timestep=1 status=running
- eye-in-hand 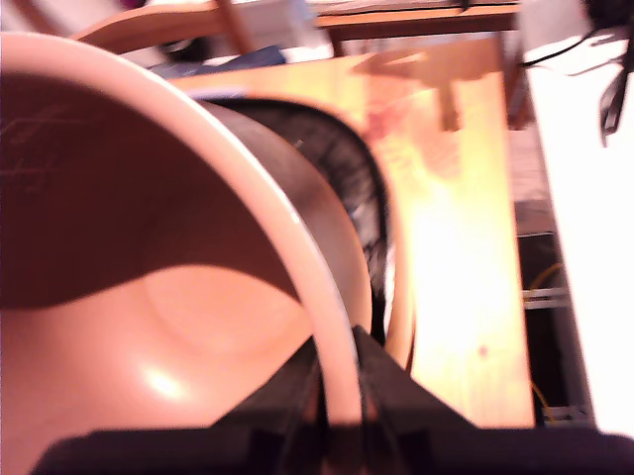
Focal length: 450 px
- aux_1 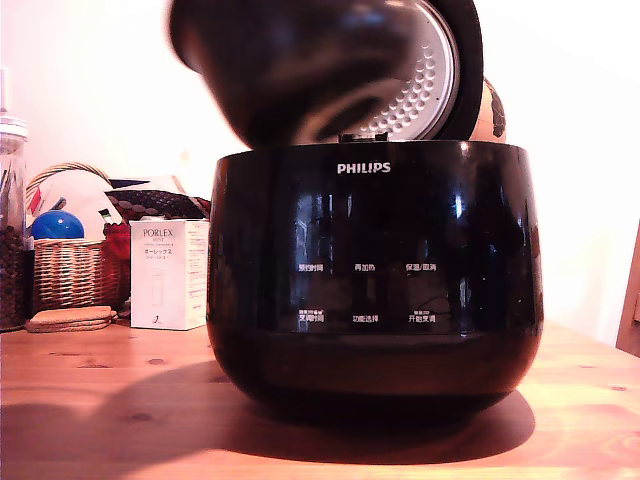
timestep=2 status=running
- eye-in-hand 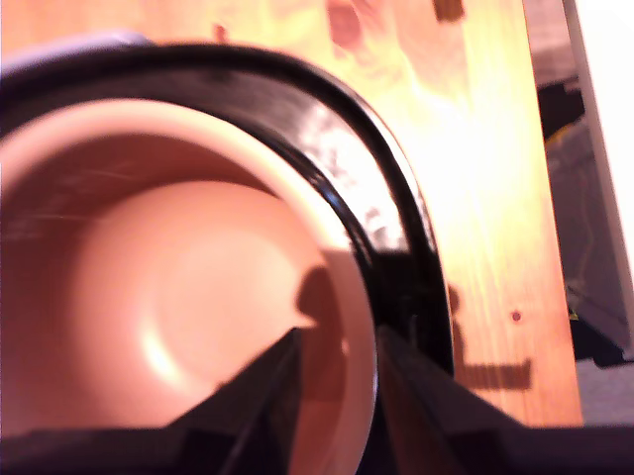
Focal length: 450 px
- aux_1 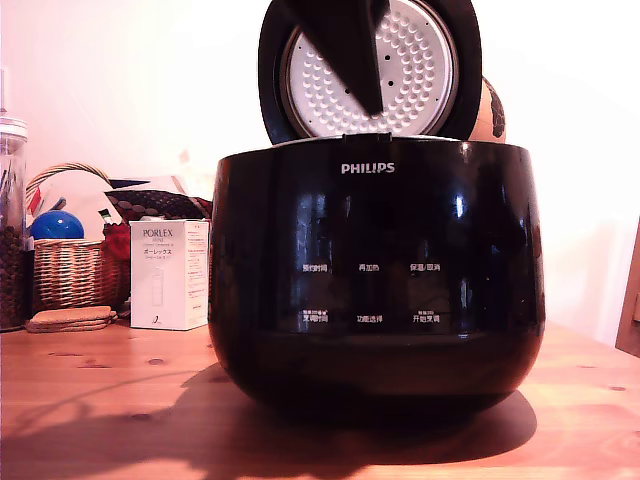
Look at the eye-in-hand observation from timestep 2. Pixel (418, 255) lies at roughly 15.6 centimetres from the camera.
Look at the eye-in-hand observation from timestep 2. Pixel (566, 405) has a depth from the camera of 30.8 centimetres.
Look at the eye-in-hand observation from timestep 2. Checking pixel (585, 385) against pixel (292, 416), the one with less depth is pixel (292, 416).
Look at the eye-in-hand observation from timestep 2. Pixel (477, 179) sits 31.0 centimetres from the camera.
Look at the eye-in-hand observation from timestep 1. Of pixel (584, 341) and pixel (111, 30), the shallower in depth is pixel (584, 341).
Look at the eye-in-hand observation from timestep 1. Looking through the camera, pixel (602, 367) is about 35.4 centimetres away.
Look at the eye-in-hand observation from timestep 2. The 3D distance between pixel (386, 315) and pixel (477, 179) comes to 18.8 centimetres.
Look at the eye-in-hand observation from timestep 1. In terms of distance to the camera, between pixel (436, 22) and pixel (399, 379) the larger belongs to pixel (436, 22).
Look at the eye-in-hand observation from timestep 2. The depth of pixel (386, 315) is 15.6 centimetres.
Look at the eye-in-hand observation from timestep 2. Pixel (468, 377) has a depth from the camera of 31.5 centimetres.
